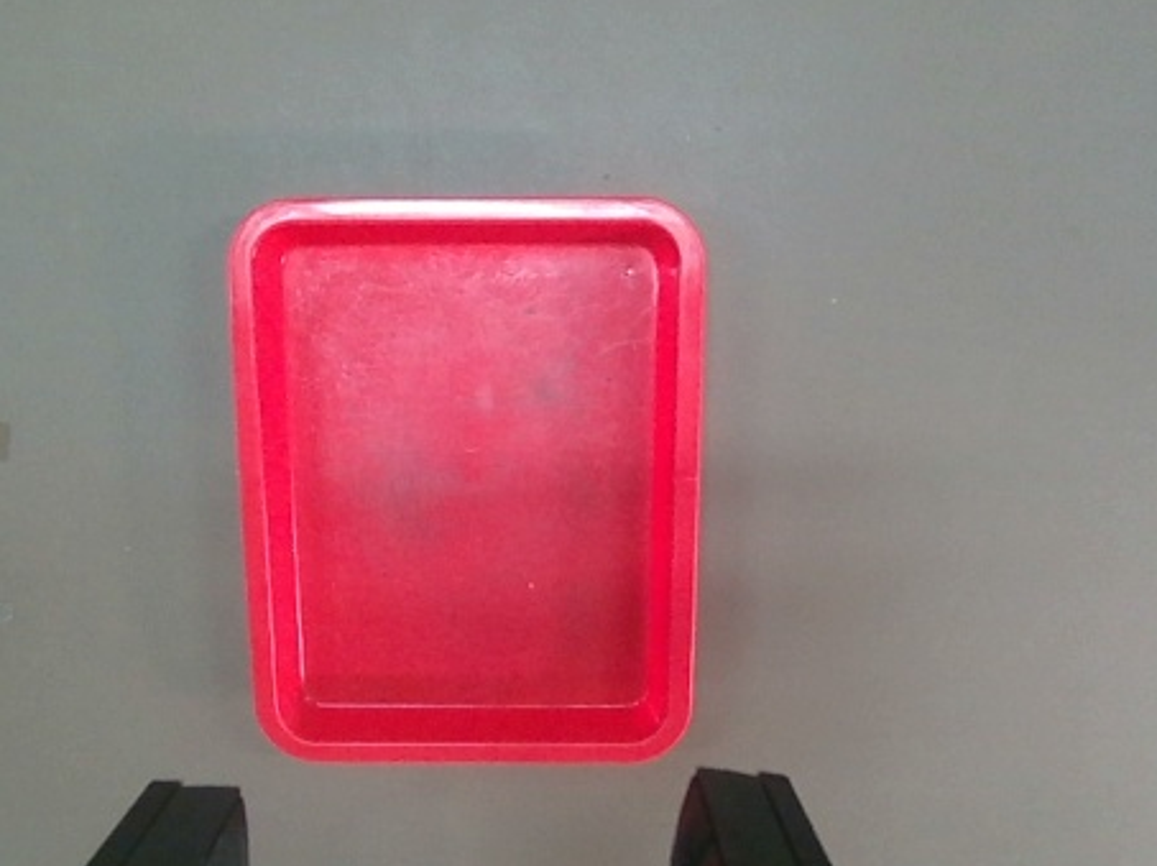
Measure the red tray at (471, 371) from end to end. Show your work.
Physical span ≈ 33.0 cm
Opposite edges: (467, 203), (467, 759)
Span in the image = 759 − 203 = 556 px
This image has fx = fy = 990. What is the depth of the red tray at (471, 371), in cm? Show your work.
Distance from the camera = focal length × physical span ÷ span in the image = 990 × 33.0 ÷ 556 = 58.8 cm
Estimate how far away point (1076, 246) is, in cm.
56.8
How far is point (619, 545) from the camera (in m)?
0.605
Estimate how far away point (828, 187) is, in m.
0.563
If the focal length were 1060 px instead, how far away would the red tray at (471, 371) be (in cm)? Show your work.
Distance from the camera = focal length × physical span ÷ span in the image = 1060 × 33.0 ÷ 556 = 62.9 cm
